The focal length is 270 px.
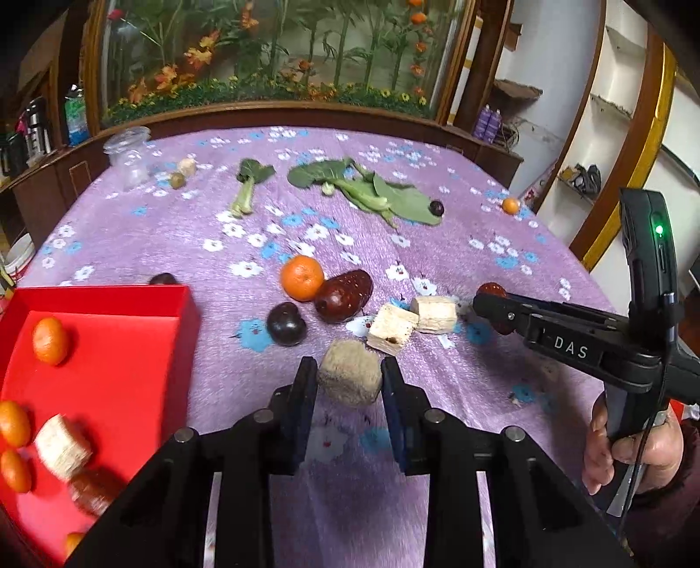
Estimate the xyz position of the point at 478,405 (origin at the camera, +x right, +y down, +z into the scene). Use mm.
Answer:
(92, 79, 164)

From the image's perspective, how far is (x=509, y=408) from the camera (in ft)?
0.542

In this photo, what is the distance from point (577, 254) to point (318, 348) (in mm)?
1437

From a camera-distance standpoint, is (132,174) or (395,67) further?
(395,67)

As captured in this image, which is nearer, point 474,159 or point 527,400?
point 527,400

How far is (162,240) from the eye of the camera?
0.732 feet

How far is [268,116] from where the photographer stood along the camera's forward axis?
0.958 metres

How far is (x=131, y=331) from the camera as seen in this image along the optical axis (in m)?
0.151

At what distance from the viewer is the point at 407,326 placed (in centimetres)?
16.8

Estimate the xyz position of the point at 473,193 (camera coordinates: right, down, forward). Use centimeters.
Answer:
(23.6, -19.2, 44.8)

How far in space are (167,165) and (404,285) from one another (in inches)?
17.30

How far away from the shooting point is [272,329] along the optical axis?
166 millimetres

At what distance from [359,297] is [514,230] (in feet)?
1.132

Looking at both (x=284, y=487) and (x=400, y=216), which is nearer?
(x=284, y=487)

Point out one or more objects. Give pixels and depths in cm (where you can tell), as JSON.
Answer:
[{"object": "lone orange", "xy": [511, 206], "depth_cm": 41.3}, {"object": "purple flowered tablecloth", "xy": [438, 262], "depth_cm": 26.9}, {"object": "clear glass jar", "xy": [129, 157]}, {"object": "red tray", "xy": [110, 302]}, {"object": "large red date", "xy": [344, 295], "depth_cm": 18.0}, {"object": "small dark fruit", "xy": [436, 206], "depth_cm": 33.7}]

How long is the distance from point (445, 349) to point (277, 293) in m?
0.135

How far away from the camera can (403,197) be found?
0.358 m

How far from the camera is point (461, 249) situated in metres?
0.299
